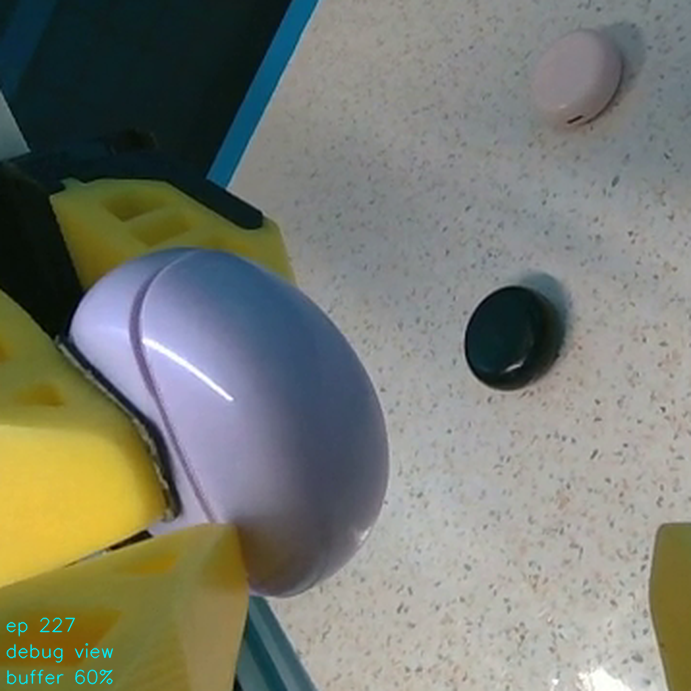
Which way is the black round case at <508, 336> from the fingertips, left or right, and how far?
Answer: 3.0 cm right
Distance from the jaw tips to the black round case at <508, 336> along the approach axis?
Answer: about 22.7 cm
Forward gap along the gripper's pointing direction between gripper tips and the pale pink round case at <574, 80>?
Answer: about 30.2 cm
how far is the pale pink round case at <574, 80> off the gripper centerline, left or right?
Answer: 6.3 cm right
